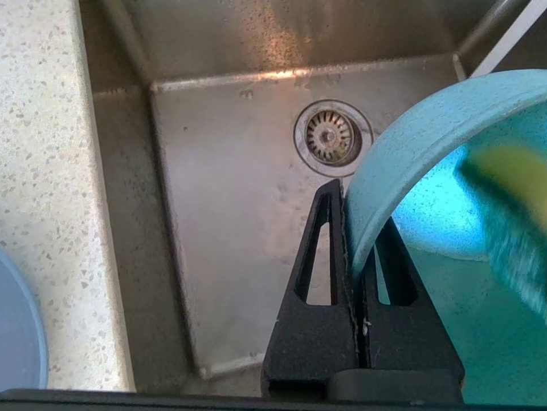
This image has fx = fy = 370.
[request] In this picture, how far from the camera is the spot at [247, 320]?
[reply] 43.7 cm
[request] Can you estimate how far the spot at [90, 288] is from the speckled counter at [5, 113]?
[reply] 12.5 cm
[request] What's nearer the camera in this picture, the spot at [166, 112] or the spot at [62, 171]?
[reply] the spot at [62, 171]
[request] From where this photo was taken, how far away is the speckled counter at [5, 113]?
[reply] 25.3 cm
[request] Quick one: depth of the spot at [28, 256]?
[reply] 23.3 cm
[request] How far away does the spot at [90, 288] sit from the point where this was shot?
[reply] 23.5 cm
